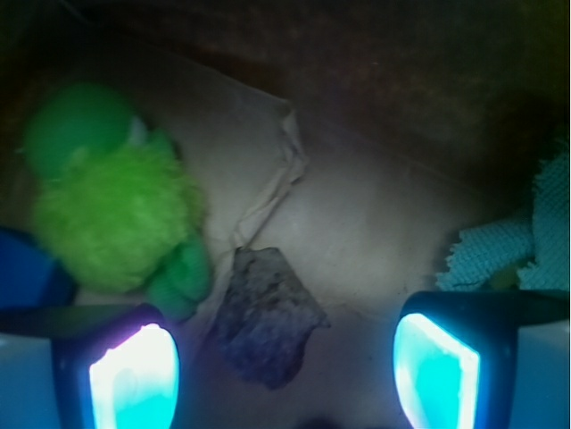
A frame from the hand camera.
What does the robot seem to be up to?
Probably reaching to pick up an object
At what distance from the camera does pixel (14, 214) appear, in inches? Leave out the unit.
4
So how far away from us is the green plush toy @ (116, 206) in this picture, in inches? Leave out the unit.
3
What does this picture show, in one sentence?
Two glowing gripper fingers hover over a dim, brownish surface holding a fuzzy green toy, a grey rock-like lump, a piece of teal cloth and something blue.
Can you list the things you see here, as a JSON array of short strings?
["green plush toy", "grey rock-like object", "teal textured cloth", "blue object", "crumpled brown paper or cardboard", "two glowing gripper fingers"]
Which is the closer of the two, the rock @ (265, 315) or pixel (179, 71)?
rock @ (265, 315)
